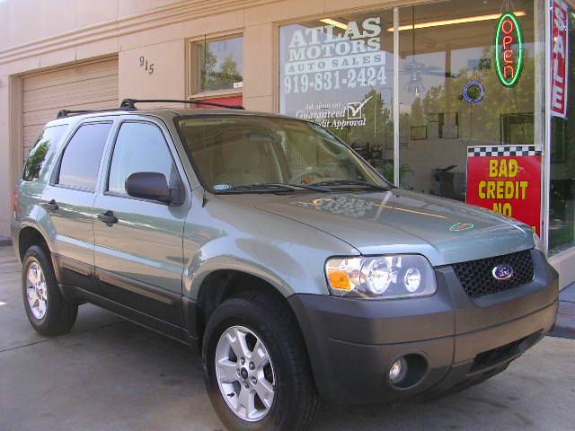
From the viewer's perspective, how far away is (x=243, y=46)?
30.9 feet

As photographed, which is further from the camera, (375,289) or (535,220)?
(535,220)

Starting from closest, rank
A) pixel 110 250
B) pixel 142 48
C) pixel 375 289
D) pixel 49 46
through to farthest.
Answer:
pixel 375 289 → pixel 110 250 → pixel 142 48 → pixel 49 46

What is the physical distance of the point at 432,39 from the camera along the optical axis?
27.6 feet

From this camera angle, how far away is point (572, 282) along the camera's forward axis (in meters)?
7.64

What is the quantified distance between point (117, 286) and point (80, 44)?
919 centimetres

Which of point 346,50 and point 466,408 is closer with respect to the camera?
point 466,408

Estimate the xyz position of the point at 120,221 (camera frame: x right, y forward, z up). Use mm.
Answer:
(-1145, 4082, -40)

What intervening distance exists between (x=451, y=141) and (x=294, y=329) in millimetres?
6069

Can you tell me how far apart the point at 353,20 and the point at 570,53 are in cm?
292

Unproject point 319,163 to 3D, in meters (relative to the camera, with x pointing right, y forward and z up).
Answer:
(0.24, 4.47, 0.39)

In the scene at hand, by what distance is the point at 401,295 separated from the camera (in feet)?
9.12

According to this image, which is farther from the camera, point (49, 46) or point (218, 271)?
point (49, 46)

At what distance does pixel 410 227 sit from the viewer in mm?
3047

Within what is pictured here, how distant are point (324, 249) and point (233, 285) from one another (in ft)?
2.79

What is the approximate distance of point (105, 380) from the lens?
432cm

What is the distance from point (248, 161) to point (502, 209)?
3.90 m

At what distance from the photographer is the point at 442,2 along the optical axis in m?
7.68

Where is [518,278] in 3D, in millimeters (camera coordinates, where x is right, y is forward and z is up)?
(1270, 3262, -348)

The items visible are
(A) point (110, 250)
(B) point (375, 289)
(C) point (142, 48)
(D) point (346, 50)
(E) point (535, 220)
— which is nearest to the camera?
(B) point (375, 289)

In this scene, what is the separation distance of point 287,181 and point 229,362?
1.35m

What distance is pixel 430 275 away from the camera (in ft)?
9.32

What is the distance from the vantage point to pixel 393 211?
11.0ft
